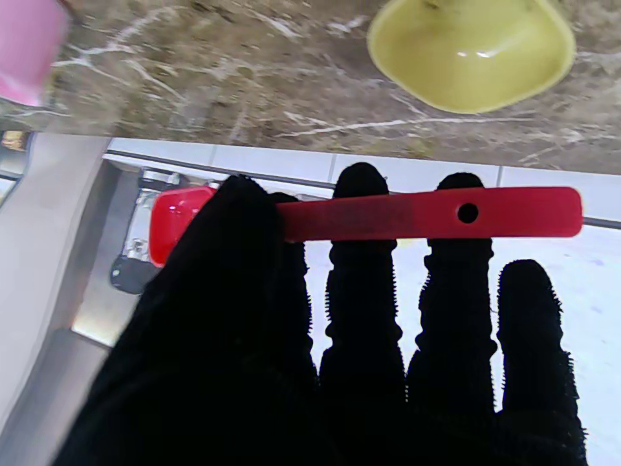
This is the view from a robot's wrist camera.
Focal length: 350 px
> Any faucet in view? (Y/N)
N.
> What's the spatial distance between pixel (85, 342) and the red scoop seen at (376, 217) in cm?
73 centimeters.
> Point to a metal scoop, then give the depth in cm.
No metal scoop visible.
